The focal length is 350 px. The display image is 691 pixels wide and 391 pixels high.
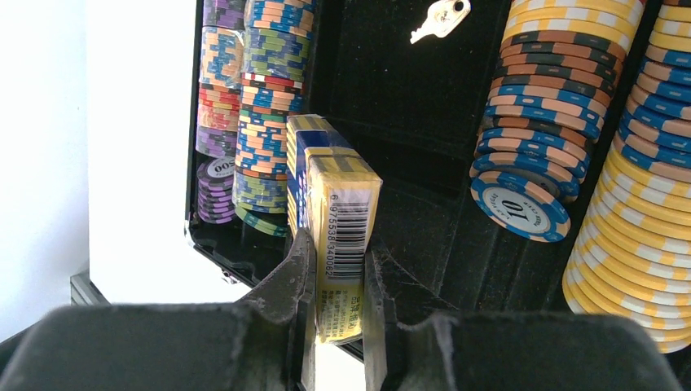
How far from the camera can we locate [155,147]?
364mm

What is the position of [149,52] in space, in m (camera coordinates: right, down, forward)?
(-0.198, -0.143, 0.347)

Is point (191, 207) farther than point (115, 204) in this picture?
No

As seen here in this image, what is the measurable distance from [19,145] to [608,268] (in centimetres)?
65.3

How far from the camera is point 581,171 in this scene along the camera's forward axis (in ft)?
0.39

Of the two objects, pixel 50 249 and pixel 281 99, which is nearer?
pixel 281 99

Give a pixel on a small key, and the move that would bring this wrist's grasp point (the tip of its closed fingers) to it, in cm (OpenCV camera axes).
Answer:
(441, 18), offset (4.6, -10.2, 1.7)

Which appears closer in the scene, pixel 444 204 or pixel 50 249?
pixel 444 204

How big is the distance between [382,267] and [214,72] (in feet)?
0.58

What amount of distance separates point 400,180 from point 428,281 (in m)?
0.06

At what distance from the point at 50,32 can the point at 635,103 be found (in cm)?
62.4

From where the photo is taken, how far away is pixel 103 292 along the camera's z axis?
51.5cm

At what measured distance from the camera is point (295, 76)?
19.5cm

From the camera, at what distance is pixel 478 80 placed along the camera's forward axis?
160 mm

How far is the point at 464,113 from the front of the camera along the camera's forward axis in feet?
0.54

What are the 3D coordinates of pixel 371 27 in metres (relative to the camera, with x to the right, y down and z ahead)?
(0.012, -0.092, 0.190)

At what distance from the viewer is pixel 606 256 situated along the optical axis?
0.11 metres

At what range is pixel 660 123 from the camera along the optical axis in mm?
100
